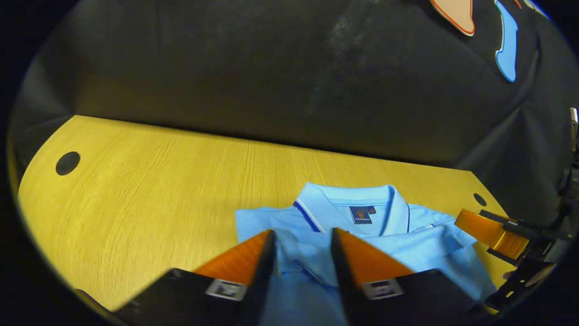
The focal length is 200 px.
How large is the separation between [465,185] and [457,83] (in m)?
0.281

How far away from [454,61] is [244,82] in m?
0.324

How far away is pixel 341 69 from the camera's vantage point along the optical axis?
0.210m

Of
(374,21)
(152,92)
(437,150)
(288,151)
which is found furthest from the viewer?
(437,150)

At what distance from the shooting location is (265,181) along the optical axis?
0.233m

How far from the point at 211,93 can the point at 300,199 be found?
0.180m

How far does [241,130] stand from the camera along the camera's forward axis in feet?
0.891

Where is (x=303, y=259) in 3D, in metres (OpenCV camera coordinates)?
(0.010, 0.091, 0.145)

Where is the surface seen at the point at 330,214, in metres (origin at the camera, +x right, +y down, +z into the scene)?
(0.044, 0.065, 0.208)

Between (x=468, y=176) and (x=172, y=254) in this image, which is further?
(x=468, y=176)

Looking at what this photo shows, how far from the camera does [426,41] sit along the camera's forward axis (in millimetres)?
170

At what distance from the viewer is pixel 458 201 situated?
0.917ft

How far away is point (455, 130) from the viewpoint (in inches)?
11.88

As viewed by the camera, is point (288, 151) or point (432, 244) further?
point (288, 151)

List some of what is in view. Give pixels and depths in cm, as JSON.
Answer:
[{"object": "yellow wooden table", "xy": [154, 194], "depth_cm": 17.0}, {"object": "collar", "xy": [350, 206], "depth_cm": 23.2}, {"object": "light blue polo shirt", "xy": [431, 243], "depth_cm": 17.6}]

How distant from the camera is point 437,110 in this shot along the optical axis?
26.7 cm

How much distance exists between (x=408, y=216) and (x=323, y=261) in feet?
0.497

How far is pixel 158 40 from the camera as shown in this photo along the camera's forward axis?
14.6 centimetres
